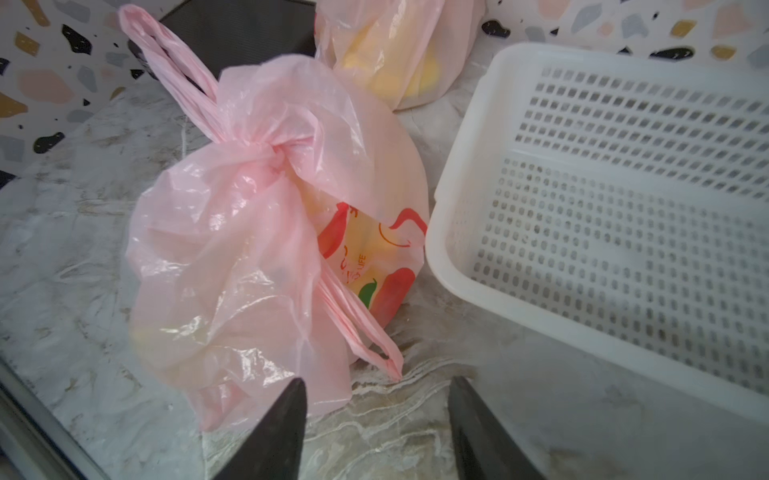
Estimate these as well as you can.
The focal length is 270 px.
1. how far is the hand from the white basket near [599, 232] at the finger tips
11.9 in
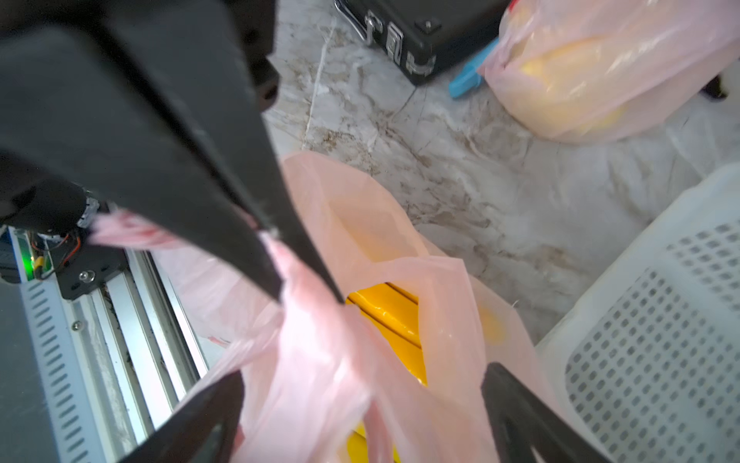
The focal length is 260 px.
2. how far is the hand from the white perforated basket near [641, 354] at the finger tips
13.0 in
